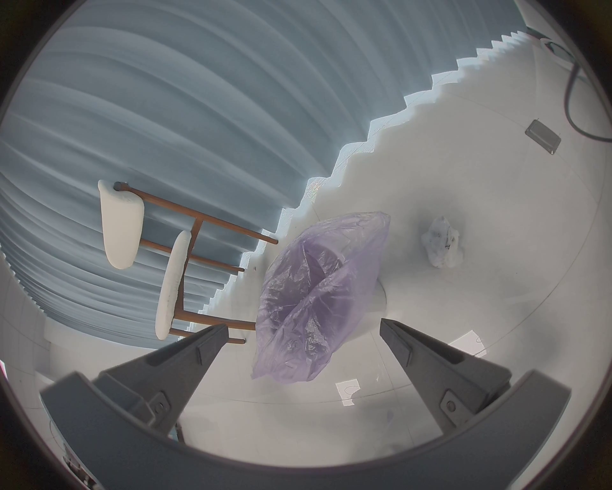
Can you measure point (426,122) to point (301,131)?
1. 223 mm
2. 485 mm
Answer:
2
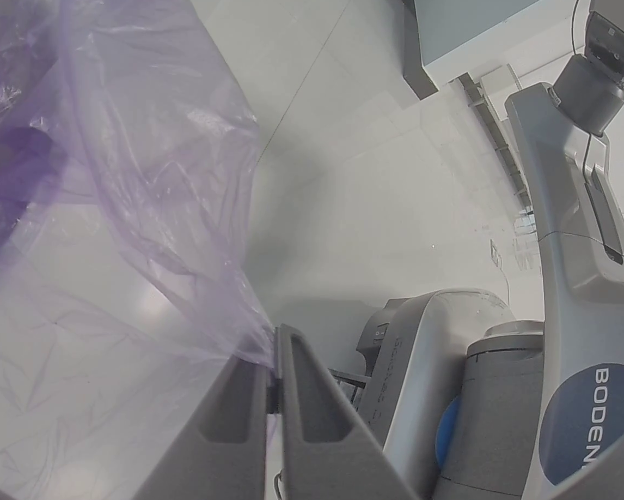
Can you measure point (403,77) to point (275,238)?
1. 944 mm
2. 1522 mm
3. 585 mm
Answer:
1
